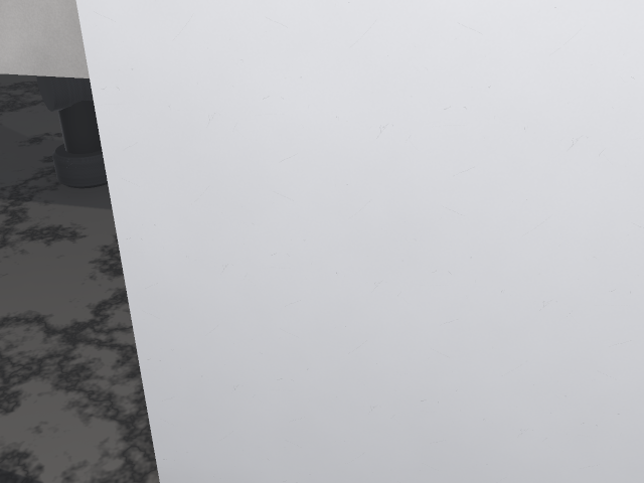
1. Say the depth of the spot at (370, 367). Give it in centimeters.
26 cm
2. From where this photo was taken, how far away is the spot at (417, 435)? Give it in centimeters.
28 cm
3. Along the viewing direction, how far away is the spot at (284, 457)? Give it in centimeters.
30 cm
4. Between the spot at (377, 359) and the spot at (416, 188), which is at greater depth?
The spot at (377, 359)
